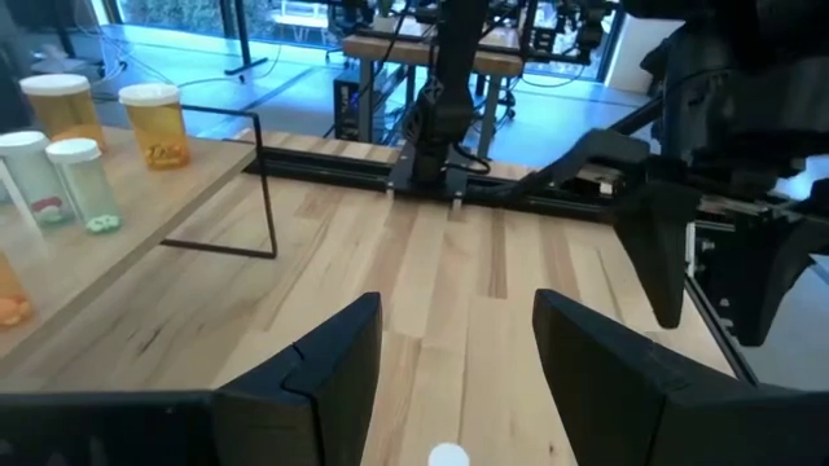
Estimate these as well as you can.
Q1. Sliding the camera sideways to get the small orange bottle at column 16, row 304 out of the shot quickest, which way should it move, left or right?
A1. right

Q2. Treating the image as a 2D array with row 0 at the bottom, is the small orange bottle at column 16, row 304 in a lower-numbered row than the white cap at column 143, row 95?
A2. yes

Q3. If the image is read out row by row starting from the top, is the white cap at column 143, row 95 reached after the small orange bottle at column 16, row 304?
A3. no

Q4. If the hand sits mid-frame, which side of it, left or right, has less room to spare because of the white cap at column 143, row 95?
A4. left

Q5. Suppose a depth sensor's output is colored so far things are bright and near things are dark. Which of the white cap at column 143, row 95 or the small orange bottle at column 16, row 304 shows up darker?
A5. the small orange bottle

